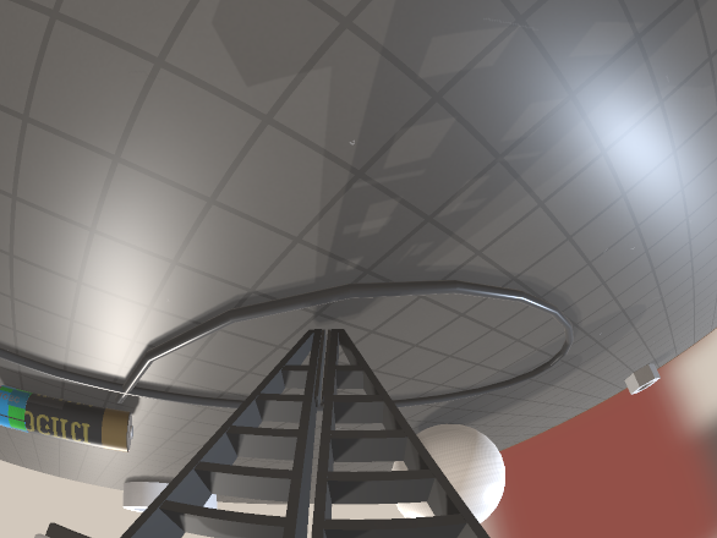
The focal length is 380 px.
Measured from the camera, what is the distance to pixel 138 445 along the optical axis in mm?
178

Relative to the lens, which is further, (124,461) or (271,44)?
(124,461)

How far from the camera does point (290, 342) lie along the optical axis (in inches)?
4.32

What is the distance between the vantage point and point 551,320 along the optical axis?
0.130 metres

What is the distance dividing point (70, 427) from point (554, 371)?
23.1 cm

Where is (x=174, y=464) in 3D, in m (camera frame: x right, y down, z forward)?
(-0.126, 0.134, 0.215)

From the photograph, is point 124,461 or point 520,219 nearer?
point 520,219

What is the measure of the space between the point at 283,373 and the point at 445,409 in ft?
0.416

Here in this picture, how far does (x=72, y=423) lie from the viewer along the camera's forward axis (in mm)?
115

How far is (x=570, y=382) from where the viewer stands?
20.4 centimetres

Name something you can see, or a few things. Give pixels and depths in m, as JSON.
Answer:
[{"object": "battery", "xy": [63, 420], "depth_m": 0.114}, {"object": "nut", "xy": [642, 378], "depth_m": 0.230}, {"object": "ball", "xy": [461, 468], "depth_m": 0.166}]

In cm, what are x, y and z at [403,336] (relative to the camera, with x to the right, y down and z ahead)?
(1.4, 2.1, 11.7)

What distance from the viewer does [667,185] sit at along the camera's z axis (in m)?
0.082

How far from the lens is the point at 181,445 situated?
0.594 feet

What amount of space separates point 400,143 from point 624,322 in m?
0.155

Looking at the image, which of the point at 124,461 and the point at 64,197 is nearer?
the point at 64,197

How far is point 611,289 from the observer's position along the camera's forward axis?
12.1 cm

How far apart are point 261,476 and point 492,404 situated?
171mm
